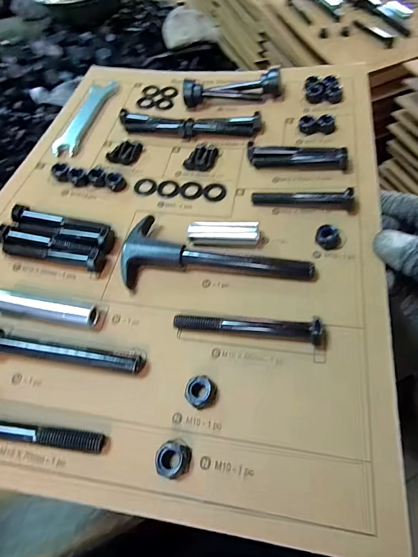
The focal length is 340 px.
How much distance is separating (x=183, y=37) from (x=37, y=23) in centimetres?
72.8

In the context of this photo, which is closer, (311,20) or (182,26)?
(311,20)

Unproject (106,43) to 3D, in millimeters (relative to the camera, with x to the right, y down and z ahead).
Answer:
(-237, -554, 757)

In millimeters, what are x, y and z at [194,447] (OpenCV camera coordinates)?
(-6, 89, 193)

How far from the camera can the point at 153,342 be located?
0.225 meters

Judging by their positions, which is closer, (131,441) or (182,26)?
(131,441)

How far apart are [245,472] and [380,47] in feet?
1.886

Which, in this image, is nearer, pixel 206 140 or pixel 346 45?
pixel 206 140

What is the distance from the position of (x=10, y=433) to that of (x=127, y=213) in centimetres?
15.9

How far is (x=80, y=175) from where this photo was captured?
28.7 centimetres

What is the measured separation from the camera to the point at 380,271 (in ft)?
0.693

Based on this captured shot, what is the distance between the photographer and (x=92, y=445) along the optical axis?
0.656 ft

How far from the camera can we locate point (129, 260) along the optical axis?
0.782ft

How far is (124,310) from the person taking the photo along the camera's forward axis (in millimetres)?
237

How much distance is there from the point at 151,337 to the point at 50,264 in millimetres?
94

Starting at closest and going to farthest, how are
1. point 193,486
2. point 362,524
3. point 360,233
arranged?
point 362,524
point 193,486
point 360,233

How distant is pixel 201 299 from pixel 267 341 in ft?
0.172

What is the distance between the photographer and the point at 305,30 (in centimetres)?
48.9

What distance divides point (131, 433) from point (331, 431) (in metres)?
0.109

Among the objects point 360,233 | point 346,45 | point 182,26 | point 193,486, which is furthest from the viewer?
point 182,26

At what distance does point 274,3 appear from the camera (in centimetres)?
53.5

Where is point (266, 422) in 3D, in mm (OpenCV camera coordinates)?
(32, 77, 192)

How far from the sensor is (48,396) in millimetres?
217
